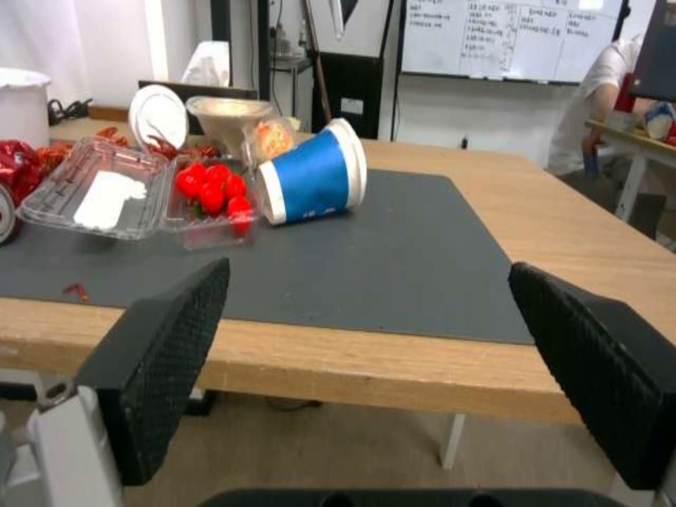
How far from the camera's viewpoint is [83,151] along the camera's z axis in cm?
40.0

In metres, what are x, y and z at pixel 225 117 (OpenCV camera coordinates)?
(-0.174, -0.159, 0.523)

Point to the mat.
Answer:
(394, 260)

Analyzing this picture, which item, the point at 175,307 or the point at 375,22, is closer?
the point at 175,307

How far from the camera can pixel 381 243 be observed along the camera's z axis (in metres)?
0.386

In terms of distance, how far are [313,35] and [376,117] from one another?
0.687 m

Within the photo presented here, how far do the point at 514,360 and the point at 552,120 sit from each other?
10.283ft

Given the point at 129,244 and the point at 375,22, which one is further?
the point at 375,22

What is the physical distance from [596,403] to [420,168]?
0.601 metres

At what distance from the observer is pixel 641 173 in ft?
3.685

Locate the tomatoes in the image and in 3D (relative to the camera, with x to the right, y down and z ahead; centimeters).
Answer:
(211, 191), at (-14.9, -5.6, 39.9)

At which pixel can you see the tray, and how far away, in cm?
(98, 201), 35.4 cm

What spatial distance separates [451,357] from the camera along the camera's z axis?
0.246 m

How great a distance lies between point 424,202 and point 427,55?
2148 mm

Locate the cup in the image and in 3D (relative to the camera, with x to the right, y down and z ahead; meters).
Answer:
[313, 175], at (-0.029, -0.069, 0.395)

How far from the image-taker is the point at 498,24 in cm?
228.3

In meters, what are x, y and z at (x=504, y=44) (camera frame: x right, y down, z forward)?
(1.132, -1.086, 2.318)

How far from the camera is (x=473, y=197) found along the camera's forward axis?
0.536 metres

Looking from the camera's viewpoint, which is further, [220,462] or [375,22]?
[375,22]

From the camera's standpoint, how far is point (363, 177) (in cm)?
41.3

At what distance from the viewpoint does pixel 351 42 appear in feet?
8.266
